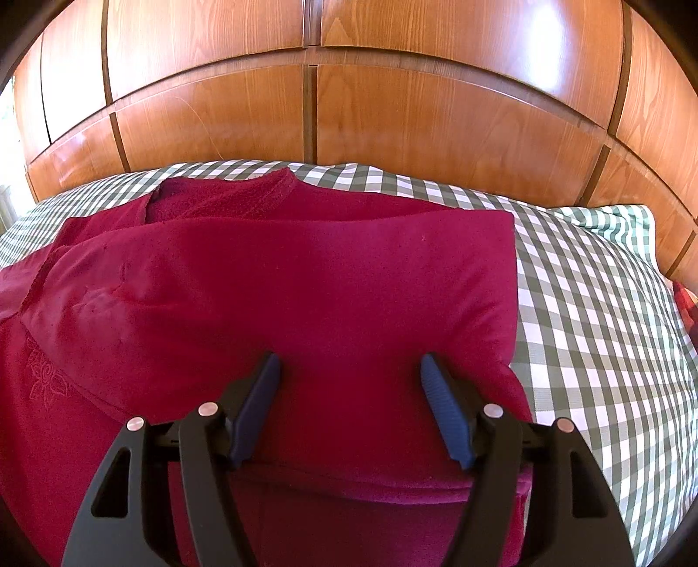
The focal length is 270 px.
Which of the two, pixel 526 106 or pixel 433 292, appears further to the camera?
pixel 526 106

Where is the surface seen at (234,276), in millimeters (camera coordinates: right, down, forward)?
(-60, -7, 135)

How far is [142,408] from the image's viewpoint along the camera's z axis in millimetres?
90

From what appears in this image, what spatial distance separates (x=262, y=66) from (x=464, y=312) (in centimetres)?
35.8

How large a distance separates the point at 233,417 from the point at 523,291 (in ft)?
0.691

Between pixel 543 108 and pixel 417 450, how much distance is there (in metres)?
0.379

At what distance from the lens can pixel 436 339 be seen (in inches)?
4.80

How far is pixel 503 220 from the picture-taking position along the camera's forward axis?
14.6cm

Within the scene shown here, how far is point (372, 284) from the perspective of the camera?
0.444 feet

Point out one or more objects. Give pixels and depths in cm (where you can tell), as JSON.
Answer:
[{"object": "dark red garment", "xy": [306, 271], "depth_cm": 13.9}, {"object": "green-and-white checked cloth", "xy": [589, 327]}]

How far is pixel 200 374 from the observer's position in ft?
0.353

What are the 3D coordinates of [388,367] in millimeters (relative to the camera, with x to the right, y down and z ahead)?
(18, 34, 115)

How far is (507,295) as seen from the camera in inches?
4.90

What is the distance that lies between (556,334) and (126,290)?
0.297 meters

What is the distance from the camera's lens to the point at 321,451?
0.280 ft

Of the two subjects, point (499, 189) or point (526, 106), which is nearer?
point (526, 106)

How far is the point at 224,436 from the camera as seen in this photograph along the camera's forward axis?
61mm

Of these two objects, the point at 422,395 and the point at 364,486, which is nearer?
the point at 364,486
